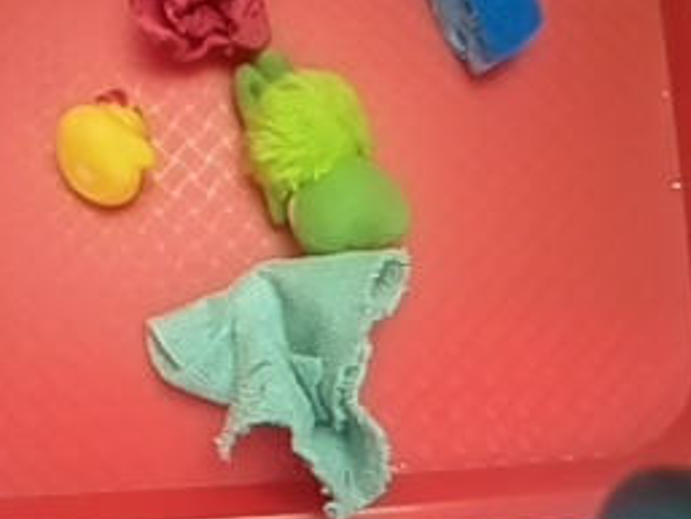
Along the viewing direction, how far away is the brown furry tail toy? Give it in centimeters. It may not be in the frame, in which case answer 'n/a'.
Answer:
n/a
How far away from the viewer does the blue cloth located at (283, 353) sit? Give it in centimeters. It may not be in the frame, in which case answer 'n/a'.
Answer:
Roughly 27 cm.
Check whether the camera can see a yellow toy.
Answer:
Yes.
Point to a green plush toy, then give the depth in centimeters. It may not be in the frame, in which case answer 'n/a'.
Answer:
(318, 149), 28 cm
